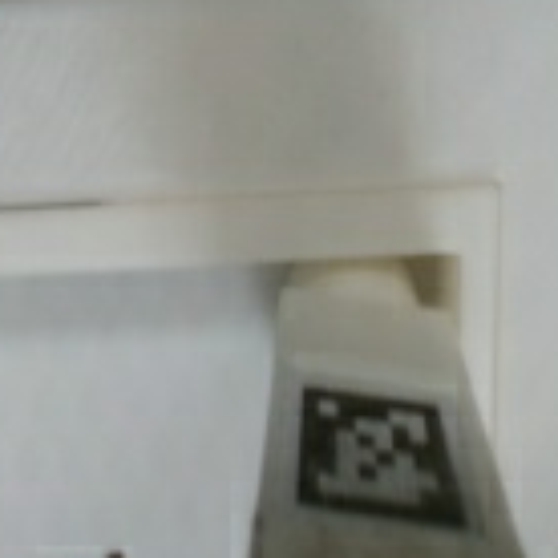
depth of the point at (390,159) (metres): 0.111
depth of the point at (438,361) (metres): 0.103
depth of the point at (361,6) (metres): 0.107
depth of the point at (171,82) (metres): 0.110
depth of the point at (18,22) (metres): 0.109
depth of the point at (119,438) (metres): 0.149
